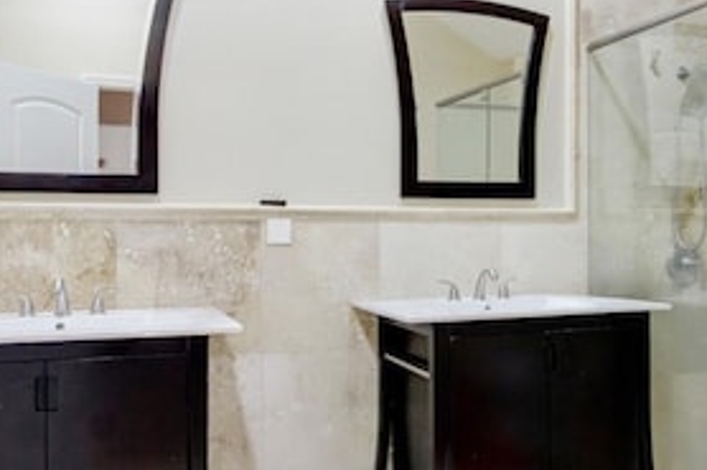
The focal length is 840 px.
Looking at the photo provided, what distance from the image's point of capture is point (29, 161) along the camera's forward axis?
270 cm

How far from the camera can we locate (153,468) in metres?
2.21

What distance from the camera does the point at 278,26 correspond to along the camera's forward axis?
294cm

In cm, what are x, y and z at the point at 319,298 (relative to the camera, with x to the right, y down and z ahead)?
(-11, 22, 293)

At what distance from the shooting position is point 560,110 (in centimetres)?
326

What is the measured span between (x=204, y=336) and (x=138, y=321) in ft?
0.85

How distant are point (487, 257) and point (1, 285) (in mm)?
1624

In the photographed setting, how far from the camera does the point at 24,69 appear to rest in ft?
8.86

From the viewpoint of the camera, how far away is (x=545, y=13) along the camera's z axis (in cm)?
324

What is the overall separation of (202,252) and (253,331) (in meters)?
0.31

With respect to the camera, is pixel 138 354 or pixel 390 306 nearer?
pixel 138 354

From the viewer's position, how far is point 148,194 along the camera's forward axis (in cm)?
279

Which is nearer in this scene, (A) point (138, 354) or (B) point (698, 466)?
(A) point (138, 354)

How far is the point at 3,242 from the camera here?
2.66 m

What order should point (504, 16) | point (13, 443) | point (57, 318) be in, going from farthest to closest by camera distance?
1. point (504, 16)
2. point (57, 318)
3. point (13, 443)

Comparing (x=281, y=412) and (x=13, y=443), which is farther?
(x=281, y=412)

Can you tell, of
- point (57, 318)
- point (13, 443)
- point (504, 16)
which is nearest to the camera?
point (13, 443)

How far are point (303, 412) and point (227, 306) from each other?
0.45 metres

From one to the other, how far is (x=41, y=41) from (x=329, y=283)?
3.84ft

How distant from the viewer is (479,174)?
10.2 feet

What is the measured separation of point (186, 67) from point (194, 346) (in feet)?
3.41

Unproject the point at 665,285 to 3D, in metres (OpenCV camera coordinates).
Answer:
(1.12, 0.18, 2.92)

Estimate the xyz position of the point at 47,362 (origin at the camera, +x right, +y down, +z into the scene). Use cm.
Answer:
(-75, 32, 214)
